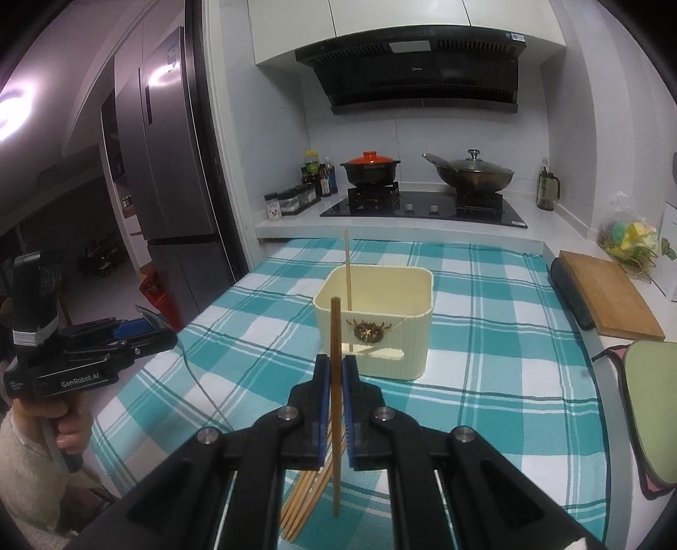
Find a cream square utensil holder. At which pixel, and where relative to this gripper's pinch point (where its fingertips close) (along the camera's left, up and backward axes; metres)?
(377,317), offset (-0.052, 0.006, -0.187)

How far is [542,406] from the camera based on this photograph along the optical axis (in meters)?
0.259

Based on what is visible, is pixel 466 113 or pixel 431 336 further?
pixel 466 113

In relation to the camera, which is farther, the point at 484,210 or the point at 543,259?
the point at 484,210

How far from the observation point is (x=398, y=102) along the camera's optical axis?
970 mm

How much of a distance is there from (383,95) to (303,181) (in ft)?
1.931

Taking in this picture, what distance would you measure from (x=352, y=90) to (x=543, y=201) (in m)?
0.995

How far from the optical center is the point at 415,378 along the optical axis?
361 millimetres

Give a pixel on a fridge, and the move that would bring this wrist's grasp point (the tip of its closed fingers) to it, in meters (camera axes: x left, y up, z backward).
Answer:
(169,169), offset (0.769, 0.613, -0.806)

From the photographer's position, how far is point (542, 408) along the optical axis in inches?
10.10

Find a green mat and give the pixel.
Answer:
(650, 405)

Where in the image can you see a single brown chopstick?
(335,339)

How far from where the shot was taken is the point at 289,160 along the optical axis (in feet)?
3.681

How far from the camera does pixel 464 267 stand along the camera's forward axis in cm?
61.3

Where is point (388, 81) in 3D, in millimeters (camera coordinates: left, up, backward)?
(-231, 901, -822)

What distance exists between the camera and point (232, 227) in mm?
939

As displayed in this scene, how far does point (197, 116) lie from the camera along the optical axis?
700 millimetres

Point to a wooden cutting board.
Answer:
(609, 296)

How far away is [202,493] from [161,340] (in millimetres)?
171

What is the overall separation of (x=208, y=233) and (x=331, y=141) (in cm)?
79.0

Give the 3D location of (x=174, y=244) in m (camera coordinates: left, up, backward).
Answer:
(0.865, 0.264, -1.209)

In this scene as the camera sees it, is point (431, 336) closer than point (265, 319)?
Yes
